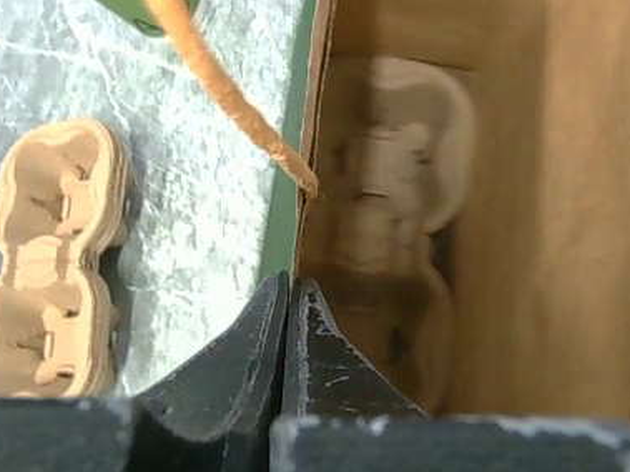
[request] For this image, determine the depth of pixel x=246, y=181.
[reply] I'd estimate 48.5 cm.
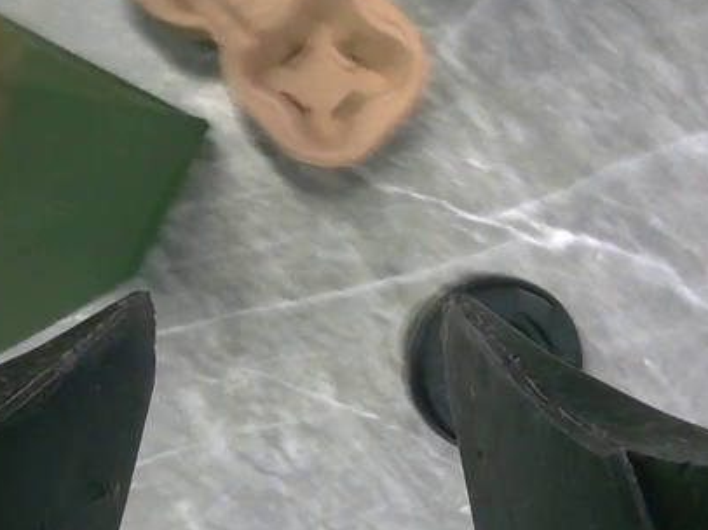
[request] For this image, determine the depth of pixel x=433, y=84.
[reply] I'd estimate 45.4 cm.
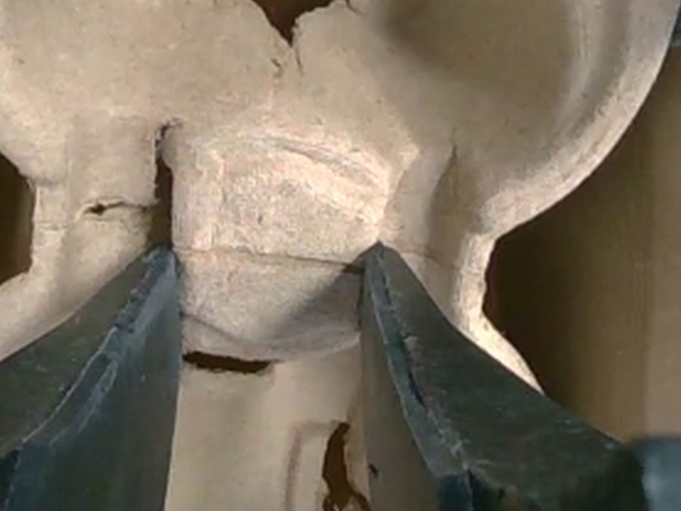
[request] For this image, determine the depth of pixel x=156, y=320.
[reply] I'd estimate 11.7 cm.
